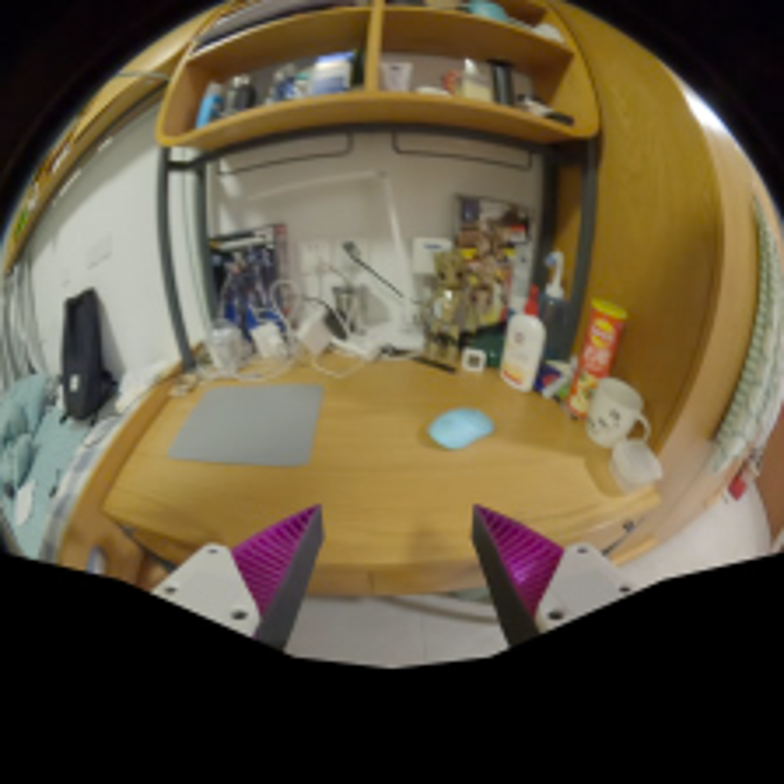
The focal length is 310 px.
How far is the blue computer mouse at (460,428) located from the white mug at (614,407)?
255 mm.

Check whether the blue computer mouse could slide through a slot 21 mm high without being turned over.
No.

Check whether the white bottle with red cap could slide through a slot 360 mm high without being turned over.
Yes.

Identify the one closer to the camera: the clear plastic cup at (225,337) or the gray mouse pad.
The gray mouse pad.

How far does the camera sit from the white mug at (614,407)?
385 mm.

